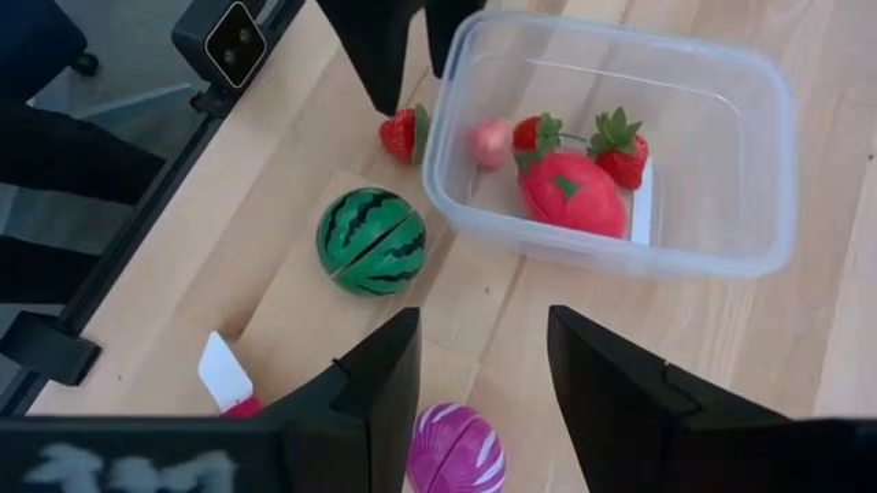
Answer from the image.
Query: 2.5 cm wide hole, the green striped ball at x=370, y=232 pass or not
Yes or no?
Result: No
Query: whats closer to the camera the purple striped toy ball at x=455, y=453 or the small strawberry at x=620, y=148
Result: The purple striped toy ball
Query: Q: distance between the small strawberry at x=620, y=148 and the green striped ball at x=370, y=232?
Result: 16.3 cm
